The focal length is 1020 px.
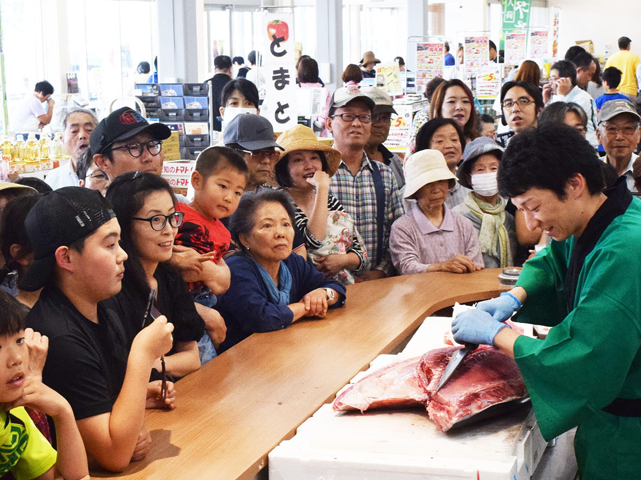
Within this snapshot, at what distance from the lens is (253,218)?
3.76m

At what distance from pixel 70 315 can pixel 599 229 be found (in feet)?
4.57

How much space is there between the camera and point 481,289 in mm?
4476

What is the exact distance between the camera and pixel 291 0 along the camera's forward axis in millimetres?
23338

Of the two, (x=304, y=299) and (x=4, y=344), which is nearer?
(x=4, y=344)

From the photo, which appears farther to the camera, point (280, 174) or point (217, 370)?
point (280, 174)

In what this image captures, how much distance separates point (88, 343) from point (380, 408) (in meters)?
0.82

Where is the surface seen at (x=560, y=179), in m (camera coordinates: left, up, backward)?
(-0.62, 0.16, -2.64)

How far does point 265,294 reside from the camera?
385 cm

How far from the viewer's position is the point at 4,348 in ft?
6.59

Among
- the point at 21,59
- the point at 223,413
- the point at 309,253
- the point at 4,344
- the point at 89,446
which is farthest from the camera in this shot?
the point at 21,59

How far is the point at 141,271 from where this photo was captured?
2899mm

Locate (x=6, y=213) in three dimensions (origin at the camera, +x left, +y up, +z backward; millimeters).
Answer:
(946, 78, -3074)

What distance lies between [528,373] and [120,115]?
211 cm

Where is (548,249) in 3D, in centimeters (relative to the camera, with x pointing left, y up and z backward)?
(-73, -3, -326)

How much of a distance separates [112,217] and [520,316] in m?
1.49

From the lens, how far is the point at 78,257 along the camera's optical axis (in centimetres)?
246

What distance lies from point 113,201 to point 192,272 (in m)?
0.50

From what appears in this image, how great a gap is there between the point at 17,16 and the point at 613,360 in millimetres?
14531

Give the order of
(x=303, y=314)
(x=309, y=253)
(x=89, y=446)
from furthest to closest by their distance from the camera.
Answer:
(x=309, y=253) > (x=303, y=314) > (x=89, y=446)

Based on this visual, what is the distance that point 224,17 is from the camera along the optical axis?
69.9 ft

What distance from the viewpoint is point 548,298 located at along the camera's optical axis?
3345 millimetres

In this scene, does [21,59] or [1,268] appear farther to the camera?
[21,59]
